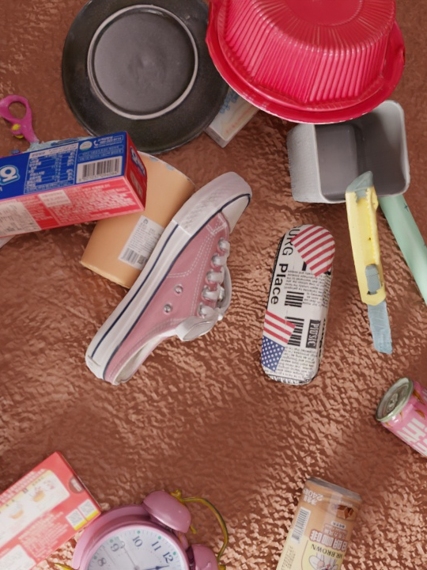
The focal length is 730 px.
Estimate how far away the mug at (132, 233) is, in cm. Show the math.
Endpoints: (171, 165), (103, 277)
Physical size ~ 13.0 cm
Size in pixels = sqrt((171 - 103)**2 + (277 - 165)**2) = 131 px
Distance = focal length * physical size / size in pixels = 730 * 13.0 / 131 = 72.4 cm
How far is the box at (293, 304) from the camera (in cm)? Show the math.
Endpoints: (309, 224), (286, 383)
Physical size ~ 16.1 cm
Size in pixels = sqrt((309 - 286)**2 + (383 - 224)**2) = 161 px
Distance = focal length * physical size / size in pixels = 730 * 16.1 / 161 = 73.0 cm
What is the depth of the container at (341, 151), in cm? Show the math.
Endpoints: (286, 150), (407, 150)
Physical size ~ 12.2 cm
Size in pixels = 407 - 286 = 121 px
Distance = focal length * physical size / size in pixels = 730 * 12.2 / 121 = 73.6 cm
